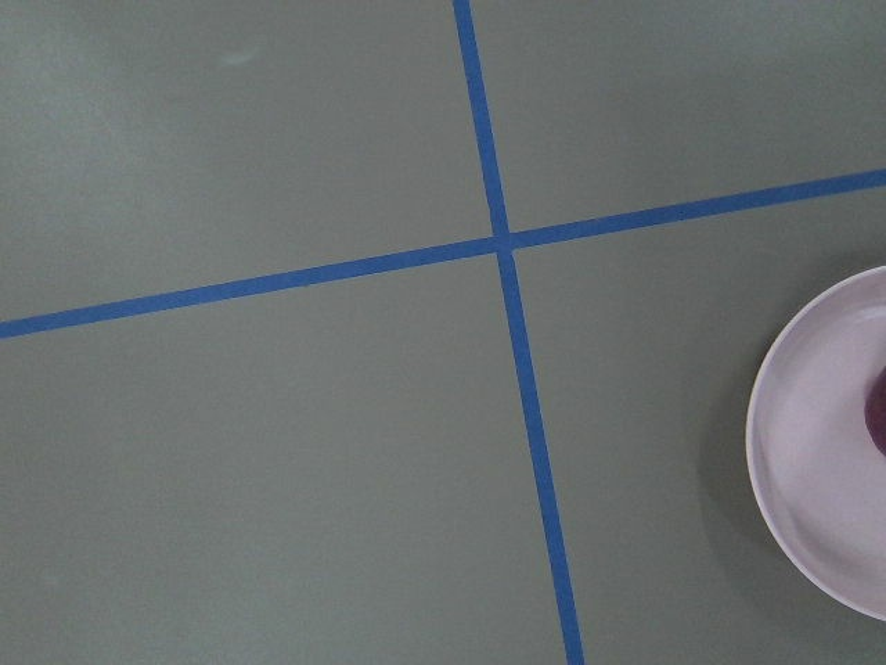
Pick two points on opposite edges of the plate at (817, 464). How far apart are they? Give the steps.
Physical size ~ 15.7 cm
Edges: (816, 298), (816, 583)
Size in pixels = 583 - 298 = 285 px
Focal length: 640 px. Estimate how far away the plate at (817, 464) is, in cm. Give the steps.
Depth = focal length * physical size / size in pixels = 640 * 15.7 / 285 = 35.3 cm
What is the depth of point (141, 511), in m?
0.40
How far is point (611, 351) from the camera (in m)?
0.39
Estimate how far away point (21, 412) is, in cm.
40.3
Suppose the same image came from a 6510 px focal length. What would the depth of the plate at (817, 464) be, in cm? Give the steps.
Depth = focal length * physical size / size in pixels = 6510 * 15.7 / 285 = 358.6 cm
